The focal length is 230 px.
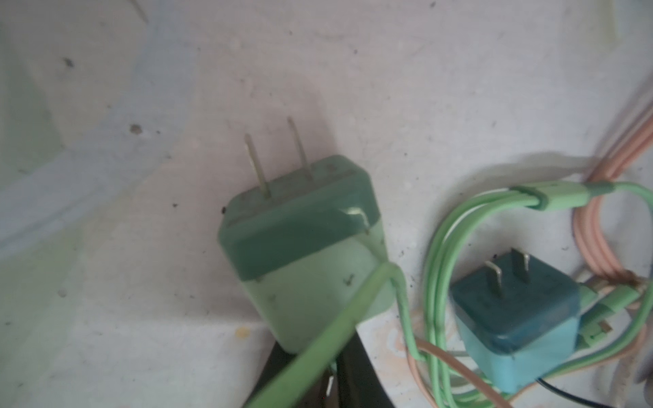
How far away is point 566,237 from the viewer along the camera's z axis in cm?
11.5

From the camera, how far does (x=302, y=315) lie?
6.2 centimetres

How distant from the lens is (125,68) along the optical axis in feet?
0.200

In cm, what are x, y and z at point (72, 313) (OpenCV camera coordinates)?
(-8.4, 3.8, 7.8)

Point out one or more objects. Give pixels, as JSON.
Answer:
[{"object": "green plug", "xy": [300, 230]}, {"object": "green cable", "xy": [335, 335]}]

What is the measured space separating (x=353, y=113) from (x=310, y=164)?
0.021 meters

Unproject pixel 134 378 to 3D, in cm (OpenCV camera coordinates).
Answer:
(-7.3, 6.8, 9.1)

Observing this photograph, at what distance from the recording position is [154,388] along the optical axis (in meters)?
0.094

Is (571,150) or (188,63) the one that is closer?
(188,63)

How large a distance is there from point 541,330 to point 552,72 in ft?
0.303

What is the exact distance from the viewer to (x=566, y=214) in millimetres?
110

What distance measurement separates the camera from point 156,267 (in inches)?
3.10

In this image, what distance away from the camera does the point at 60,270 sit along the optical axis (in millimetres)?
73

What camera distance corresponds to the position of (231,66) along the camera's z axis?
66mm

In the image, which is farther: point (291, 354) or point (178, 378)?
point (178, 378)

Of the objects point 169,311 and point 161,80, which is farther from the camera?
point 169,311

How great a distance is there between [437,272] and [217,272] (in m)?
0.092

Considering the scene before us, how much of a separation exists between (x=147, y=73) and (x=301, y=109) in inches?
1.67
